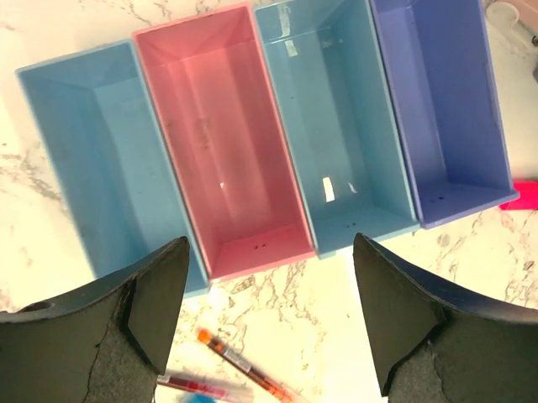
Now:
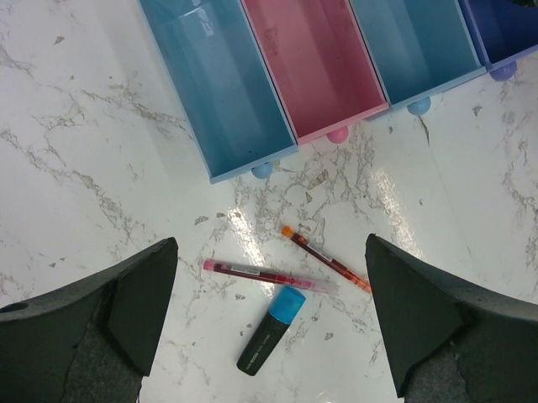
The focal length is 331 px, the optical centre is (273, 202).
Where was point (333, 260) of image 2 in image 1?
[251, 369]
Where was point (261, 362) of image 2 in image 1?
out of view
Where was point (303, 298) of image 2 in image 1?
out of view
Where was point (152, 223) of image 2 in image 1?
hidden
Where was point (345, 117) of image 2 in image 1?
[278, 224]
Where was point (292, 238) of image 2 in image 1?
[208, 344]
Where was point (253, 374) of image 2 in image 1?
out of view
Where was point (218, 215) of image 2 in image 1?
hidden
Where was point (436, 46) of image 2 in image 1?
[380, 172]
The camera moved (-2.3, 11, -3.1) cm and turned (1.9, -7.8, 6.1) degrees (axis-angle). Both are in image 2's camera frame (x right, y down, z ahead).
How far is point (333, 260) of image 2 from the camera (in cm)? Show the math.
Match in image 1: (251, 369)
Lens distortion: small
Without the rotation = (251, 369) rotated by (-1.9, 7.8, -6.1) degrees = (315, 383)
Shift in y = 383 - 260 = 123 px
Pixels from centre = 383 - 202 = 181 px
Depth = (focal length * move down - pixels from centre * move ahead) / shift = (331 * 11 - 181 * (-3.1)) / 123 = (3641 - (-561.1)) / 123 = 4202.1 / 123 = 34.2 cm
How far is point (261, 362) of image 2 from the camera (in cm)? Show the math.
Match in image 1: out of view, so can't triangulate
Depth: about 34.7 cm
